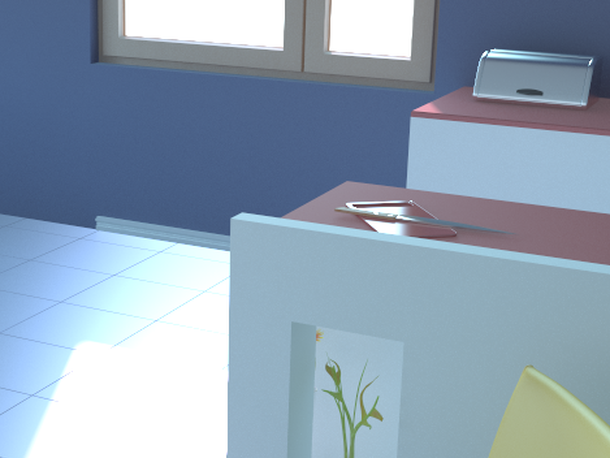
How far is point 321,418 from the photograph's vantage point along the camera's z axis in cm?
257

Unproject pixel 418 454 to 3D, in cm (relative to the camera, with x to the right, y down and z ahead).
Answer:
(20, 41, 209)

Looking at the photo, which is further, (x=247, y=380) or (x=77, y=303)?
(x=77, y=303)

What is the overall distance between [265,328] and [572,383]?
0.56 metres

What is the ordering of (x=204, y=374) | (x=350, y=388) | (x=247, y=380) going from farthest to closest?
1. (x=204, y=374)
2. (x=350, y=388)
3. (x=247, y=380)

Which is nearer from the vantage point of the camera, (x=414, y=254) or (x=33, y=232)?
(x=414, y=254)

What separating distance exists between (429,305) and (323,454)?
27.8 inches

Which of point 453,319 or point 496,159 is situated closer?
point 453,319

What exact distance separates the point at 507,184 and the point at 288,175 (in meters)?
1.17

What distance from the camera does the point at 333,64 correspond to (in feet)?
14.4

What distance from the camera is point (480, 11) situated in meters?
4.08

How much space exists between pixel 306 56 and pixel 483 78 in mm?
846

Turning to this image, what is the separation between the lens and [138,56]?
4.70 meters

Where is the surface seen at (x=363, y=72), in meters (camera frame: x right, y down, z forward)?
(0.22, -0.59, 4.34)

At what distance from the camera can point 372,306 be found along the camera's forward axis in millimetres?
2056

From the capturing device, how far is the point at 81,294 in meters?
4.11

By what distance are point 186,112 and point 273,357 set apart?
2.60 m

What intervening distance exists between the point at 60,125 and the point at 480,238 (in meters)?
3.02

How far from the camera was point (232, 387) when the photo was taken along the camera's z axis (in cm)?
221

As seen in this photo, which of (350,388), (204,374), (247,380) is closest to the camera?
(247,380)

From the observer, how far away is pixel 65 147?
16.1ft

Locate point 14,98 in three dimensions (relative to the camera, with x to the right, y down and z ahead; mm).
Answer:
(-1261, -569, 4943)

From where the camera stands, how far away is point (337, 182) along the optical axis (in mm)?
4440
